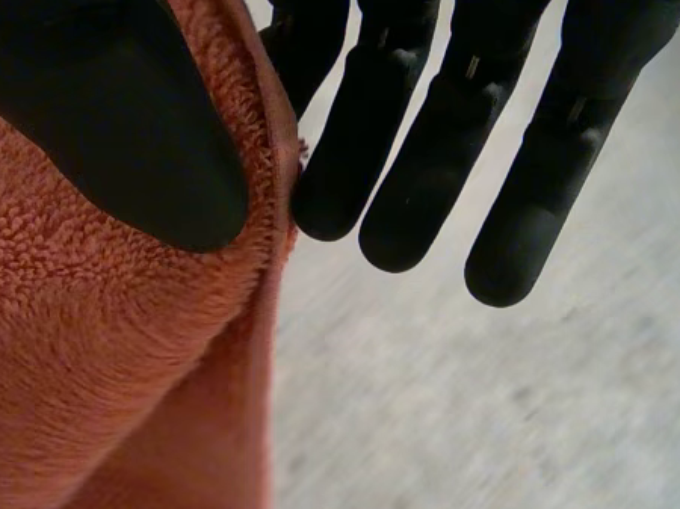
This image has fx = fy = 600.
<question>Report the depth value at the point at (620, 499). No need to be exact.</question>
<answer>Estimated at 635 mm.</answer>
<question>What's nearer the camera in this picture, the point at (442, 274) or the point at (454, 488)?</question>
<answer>The point at (454, 488), it seems.</answer>
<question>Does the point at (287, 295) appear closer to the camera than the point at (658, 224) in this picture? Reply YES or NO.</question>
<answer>YES</answer>
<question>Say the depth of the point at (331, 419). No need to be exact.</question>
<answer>The point at (331, 419) sits about 556 mm away.</answer>
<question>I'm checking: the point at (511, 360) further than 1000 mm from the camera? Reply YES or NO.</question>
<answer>NO</answer>
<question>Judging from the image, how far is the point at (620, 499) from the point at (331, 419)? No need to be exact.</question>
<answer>approx 339 mm</answer>
